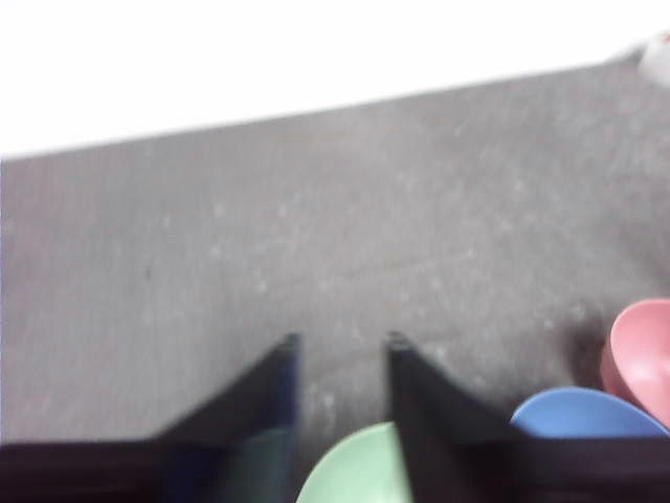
viewer distance to the green bowl at (357, 473) (m) ... 0.37
the surface at (229, 456) camera depth (m) ... 0.07
3D distance between the green bowl at (357, 473) and the blue bowl at (585, 414) (m) ... 0.20
the blue bowl at (585, 414) camera depth (m) ... 0.41
the surface at (36, 34) camera range (m) ... 0.61
